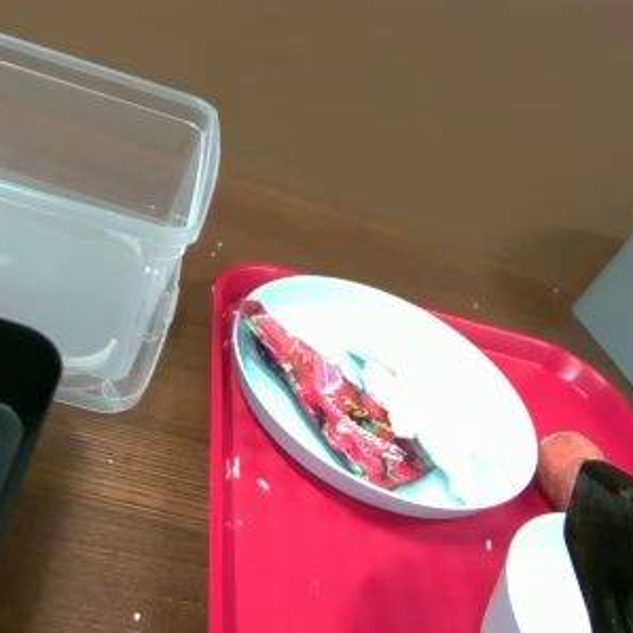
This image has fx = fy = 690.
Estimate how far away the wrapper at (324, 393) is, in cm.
37.3
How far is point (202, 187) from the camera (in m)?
0.335
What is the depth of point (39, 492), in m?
0.285
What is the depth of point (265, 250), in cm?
52.2
